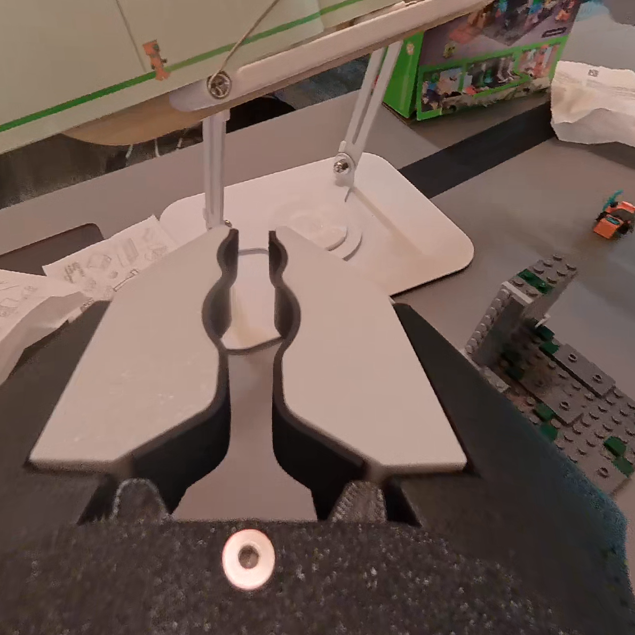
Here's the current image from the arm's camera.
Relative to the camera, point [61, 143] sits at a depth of 1523 millimeters.
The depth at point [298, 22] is 173 millimeters.
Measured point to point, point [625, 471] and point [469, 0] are 269 millimeters apart.
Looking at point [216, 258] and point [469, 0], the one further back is point [469, 0].
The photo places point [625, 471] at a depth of 268 millimeters.
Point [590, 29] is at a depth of 648 millimeters.
